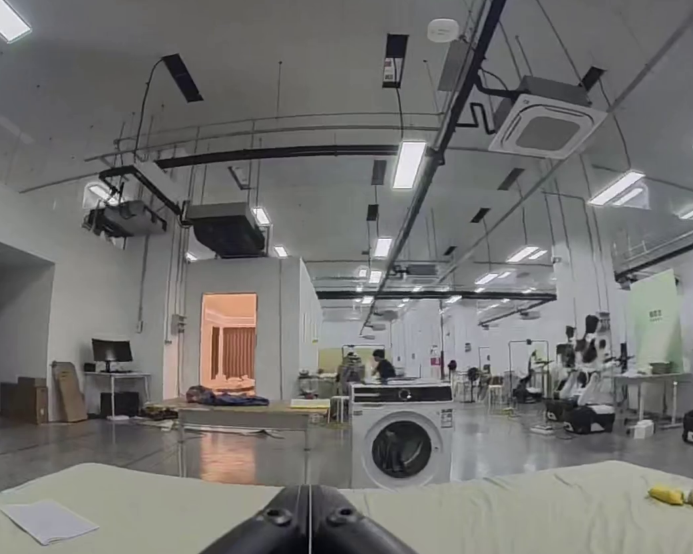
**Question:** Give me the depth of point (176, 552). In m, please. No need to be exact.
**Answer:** 0.5m

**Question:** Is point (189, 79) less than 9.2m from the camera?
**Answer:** yes

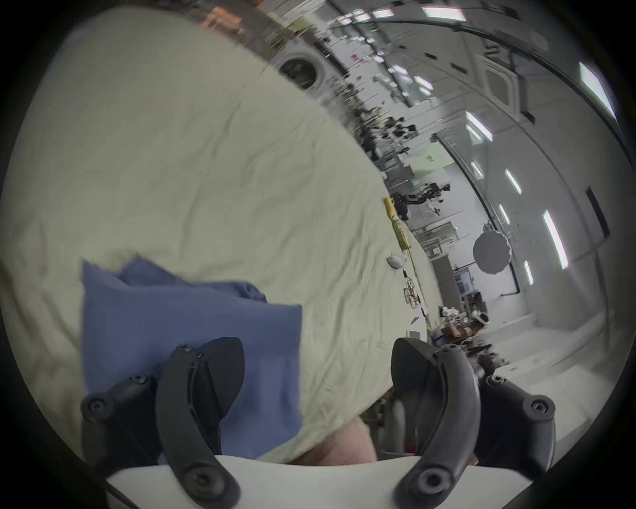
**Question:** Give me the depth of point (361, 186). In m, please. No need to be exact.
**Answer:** 0.7m

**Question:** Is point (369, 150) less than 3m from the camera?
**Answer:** no

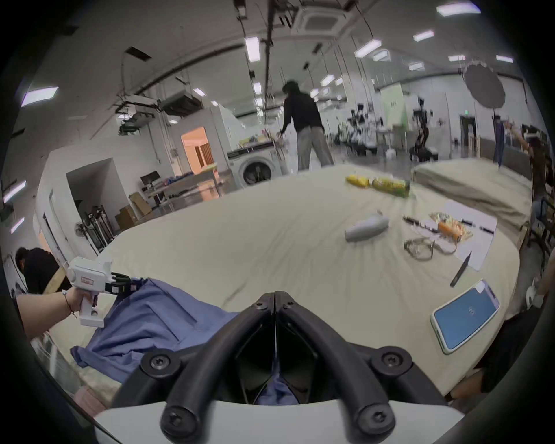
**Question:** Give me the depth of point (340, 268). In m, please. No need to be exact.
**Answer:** 0.3m

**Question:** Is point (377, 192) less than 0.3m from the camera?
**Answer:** no

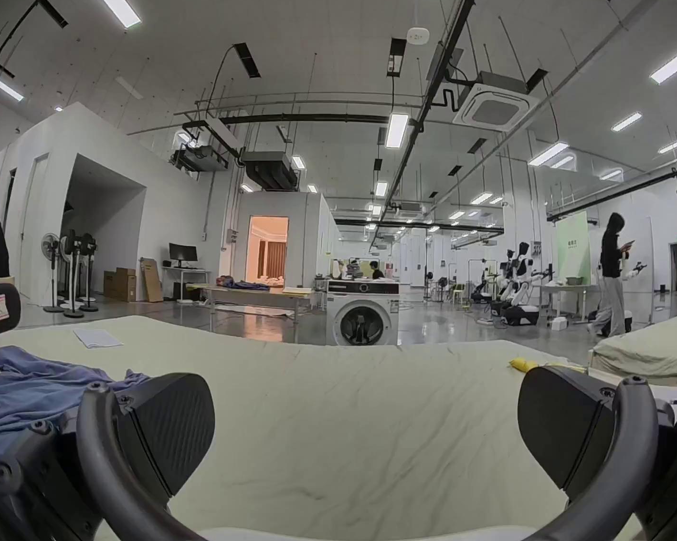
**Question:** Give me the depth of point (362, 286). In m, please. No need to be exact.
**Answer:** 2.2m

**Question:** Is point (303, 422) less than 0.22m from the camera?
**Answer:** no

